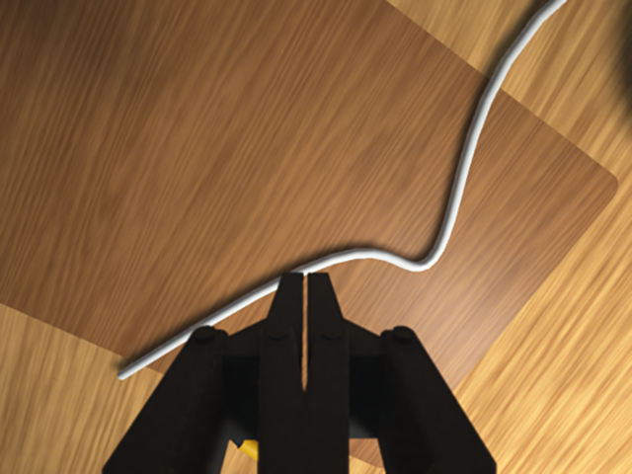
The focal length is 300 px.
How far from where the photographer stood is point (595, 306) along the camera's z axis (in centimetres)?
23.4

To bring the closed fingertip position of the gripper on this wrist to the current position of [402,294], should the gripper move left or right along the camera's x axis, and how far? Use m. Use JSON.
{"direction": "right", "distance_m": 0.068}

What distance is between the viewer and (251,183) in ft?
0.647

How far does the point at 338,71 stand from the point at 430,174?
8.8cm

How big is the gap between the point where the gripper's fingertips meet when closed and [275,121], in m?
0.129

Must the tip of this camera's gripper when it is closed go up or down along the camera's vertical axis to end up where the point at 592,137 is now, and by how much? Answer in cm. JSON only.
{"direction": "up", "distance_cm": 8.9}

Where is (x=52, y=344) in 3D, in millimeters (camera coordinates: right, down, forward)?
(-193, 79, 221)

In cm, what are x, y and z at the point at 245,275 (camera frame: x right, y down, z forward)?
(-5.0, 2.7, 21.3)

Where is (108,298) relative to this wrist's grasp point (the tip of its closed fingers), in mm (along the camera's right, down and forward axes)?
(-144, 21, 111)

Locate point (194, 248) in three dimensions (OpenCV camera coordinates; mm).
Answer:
(-84, 8, 207)

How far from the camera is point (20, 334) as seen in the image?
0.218 metres

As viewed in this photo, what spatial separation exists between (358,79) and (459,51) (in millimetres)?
64

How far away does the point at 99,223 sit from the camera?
0.199m

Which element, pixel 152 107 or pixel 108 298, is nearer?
pixel 152 107

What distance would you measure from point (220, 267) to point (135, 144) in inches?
3.70

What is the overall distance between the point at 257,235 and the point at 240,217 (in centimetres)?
1.6

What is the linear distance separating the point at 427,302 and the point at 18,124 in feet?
0.957

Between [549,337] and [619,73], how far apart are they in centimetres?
19.0

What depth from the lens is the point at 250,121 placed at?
188 mm

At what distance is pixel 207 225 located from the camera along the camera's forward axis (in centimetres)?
20.3

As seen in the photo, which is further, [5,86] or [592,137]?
[592,137]

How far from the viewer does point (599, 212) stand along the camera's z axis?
214 millimetres

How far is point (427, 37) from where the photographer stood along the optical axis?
18.0 centimetres

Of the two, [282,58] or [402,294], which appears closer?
[282,58]

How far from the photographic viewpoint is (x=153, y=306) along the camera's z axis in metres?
0.216
